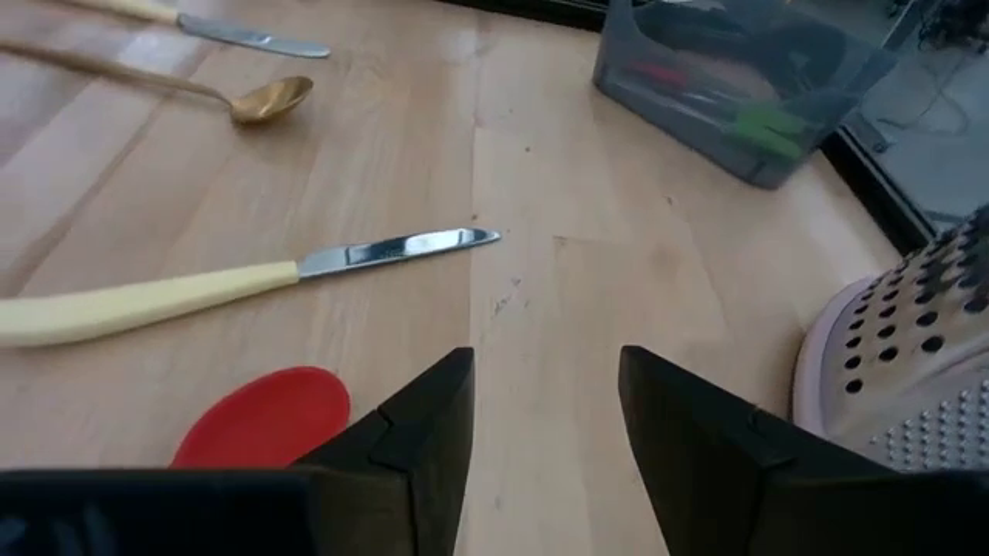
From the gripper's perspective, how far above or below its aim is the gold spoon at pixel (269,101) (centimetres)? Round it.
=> Up: 5 centimetres.
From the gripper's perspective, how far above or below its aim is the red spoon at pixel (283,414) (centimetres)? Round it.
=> Down: 5 centimetres.
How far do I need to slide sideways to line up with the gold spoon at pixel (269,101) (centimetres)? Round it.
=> Left: 15 centimetres.
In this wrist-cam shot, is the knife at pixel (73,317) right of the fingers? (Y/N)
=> N.
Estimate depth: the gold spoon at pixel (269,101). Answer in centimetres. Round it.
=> Around 30 centimetres.
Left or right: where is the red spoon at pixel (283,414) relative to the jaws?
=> Left.
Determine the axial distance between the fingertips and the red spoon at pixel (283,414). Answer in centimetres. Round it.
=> Around 5 centimetres.
